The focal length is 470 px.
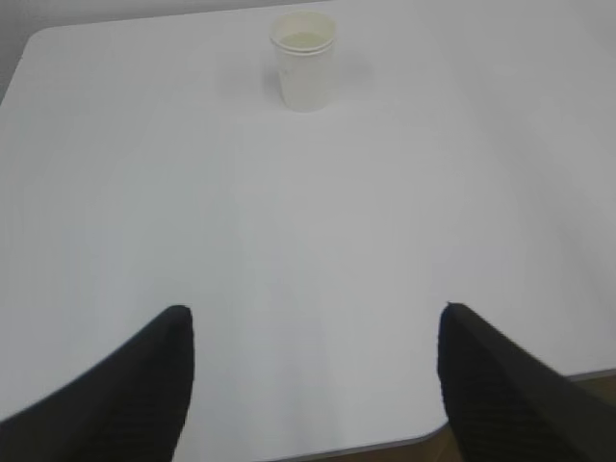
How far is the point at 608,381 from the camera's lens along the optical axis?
0.357 meters

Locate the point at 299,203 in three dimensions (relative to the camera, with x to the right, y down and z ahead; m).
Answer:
(-0.008, -0.011, 0.456)

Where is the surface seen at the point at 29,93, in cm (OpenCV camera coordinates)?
(-33.7, -14.7, 57.8)

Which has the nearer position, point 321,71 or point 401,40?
point 321,71

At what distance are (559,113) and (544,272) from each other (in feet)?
0.715

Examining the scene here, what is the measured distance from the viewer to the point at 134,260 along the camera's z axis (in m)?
0.421

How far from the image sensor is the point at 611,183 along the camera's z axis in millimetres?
459

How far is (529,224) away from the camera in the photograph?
431mm

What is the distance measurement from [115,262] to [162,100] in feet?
0.741

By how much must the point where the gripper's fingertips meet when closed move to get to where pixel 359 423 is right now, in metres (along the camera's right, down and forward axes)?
(0.033, 0.112, 0.210)

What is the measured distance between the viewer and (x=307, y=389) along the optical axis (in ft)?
1.135

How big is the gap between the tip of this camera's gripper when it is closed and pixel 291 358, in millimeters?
253

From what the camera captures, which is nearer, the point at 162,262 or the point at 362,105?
the point at 162,262

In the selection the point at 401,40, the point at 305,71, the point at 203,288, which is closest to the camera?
the point at 203,288

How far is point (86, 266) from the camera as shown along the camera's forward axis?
0.419m

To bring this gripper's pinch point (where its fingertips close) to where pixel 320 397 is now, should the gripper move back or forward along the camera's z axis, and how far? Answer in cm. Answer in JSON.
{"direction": "forward", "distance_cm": 22.2}

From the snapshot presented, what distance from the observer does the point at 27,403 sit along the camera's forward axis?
13.64 inches

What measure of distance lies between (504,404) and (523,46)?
0.622 meters

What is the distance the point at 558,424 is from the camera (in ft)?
0.225

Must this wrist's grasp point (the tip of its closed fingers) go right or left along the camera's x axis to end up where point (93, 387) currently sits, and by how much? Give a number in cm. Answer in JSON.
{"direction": "left", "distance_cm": 3.9}

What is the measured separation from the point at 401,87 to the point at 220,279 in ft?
1.050

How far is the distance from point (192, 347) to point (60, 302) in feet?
1.098

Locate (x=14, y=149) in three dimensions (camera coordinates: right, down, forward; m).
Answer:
(-0.317, -0.071, 0.517)

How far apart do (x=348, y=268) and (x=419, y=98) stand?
246mm

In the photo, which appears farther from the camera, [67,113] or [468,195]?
[67,113]

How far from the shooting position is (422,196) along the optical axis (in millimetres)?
456

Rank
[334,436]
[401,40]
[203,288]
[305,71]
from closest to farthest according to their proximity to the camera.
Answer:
[334,436]
[203,288]
[305,71]
[401,40]
